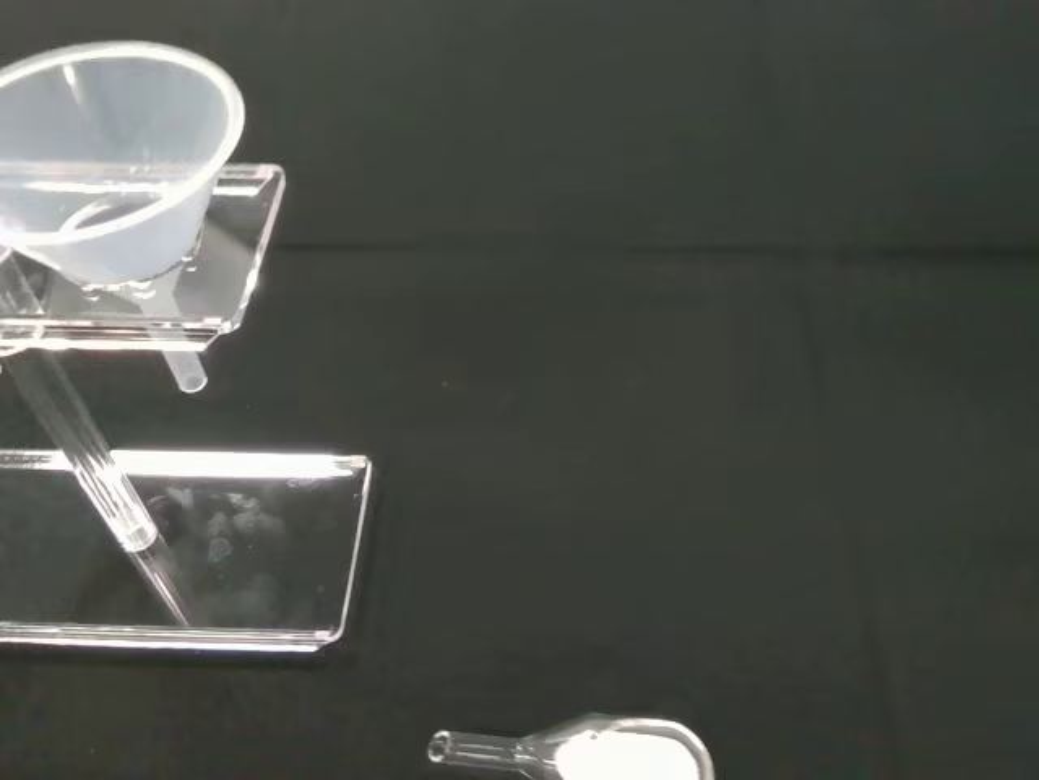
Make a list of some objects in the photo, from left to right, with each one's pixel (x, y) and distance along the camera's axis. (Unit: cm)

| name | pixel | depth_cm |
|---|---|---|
| clear acrylic rack | [101, 546] | 45.3 |
| clear plastic funnel | [112, 155] | 30.8 |
| clear glass flask | [591, 746] | 38.0 |

